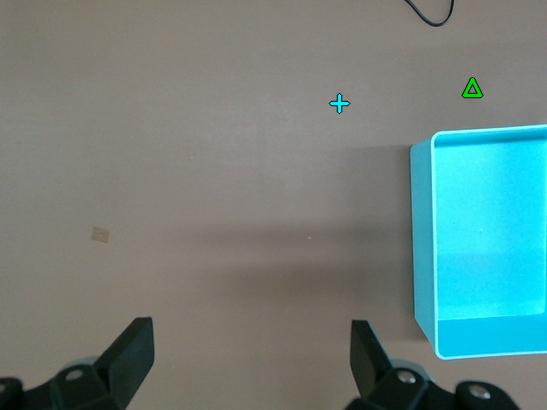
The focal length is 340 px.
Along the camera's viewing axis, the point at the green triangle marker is 20.8in out.
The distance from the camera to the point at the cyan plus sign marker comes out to 21.1in.
